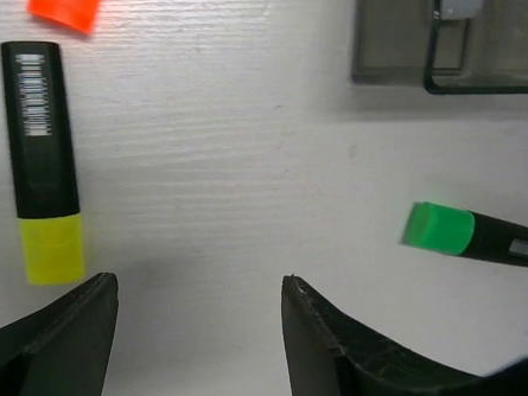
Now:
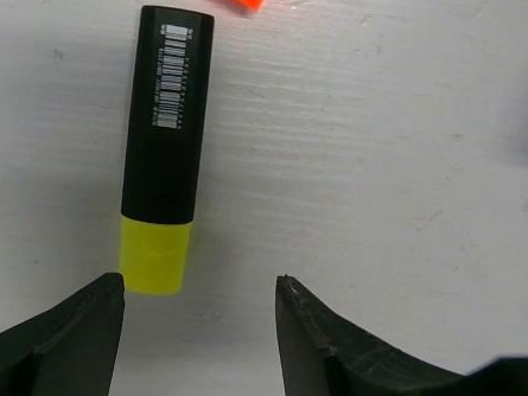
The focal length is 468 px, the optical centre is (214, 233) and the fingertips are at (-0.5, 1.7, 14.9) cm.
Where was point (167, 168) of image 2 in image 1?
[47, 169]
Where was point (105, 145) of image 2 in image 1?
out of view
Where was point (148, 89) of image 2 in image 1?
[17, 107]
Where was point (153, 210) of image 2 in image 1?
[44, 207]
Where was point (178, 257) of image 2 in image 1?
[75, 245]
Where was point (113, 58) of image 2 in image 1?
out of view
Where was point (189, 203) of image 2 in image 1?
[73, 195]
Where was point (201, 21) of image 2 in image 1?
[48, 48]
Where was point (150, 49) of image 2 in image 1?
[11, 76]
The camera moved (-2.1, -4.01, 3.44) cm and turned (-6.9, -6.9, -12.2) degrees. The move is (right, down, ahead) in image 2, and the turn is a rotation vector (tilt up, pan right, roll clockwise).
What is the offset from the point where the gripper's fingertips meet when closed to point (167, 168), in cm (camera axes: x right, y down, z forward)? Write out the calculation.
Match in image 1: (47, 169)
Lens distortion: small
Without the rotation = (47, 169) rotated by (6.9, 6.9, 12.2) degrees = (127, 86)
Disparity in y = 86 − 168 = -82 px
Pixels from centre = 86 − 233 = -147 px
Depth = (focal length × move down − pixels from centre × move ahead) ÷ disparity = (468 × (-4.01) − (-147) × 3.44) ÷ (-82) = (-1876.68 − (-505.68)) ÷ (-82) = -1371 ÷ (-82) = 16.7 cm
Right of the camera = (x − centre x) × depth ÷ focal length = (167 − 214) × 16.7 ÷ 468 = -1.7 cm
Down from the camera = (y − centre y) × depth ÷ focal length = (168 − 233) × 16.7 ÷ 468 = -2.3 cm
Offset = (right, down, depth) − fingertips = (-1.7, -2.3, 16.7) − (-0.5, 1.7, 14.9) = (-1.2, -4.0, 1.8) cm
Between the fingers? no
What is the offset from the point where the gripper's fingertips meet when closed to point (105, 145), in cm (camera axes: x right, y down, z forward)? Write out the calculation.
Match in image 1: out of view, so can't triangulate
Depth by eye ≈ 17.6 cm
Right of the camera = (x − centre x) × depth ÷ focal length = (105 − 214) × 17.6 ÷ 468 = -4.1 cm
Down from the camera = (y − centre y) × depth ÷ focal length = (145 − 233) × 17.6 ÷ 468 = -3.3 cm
Offset = (right, down, depth) − fingertips = (-4.1, -3.3, 17.6) − (-0.5, 1.7, 14.9) = (-3.6, -5.0, 2.7) cm
Between the fingers? no
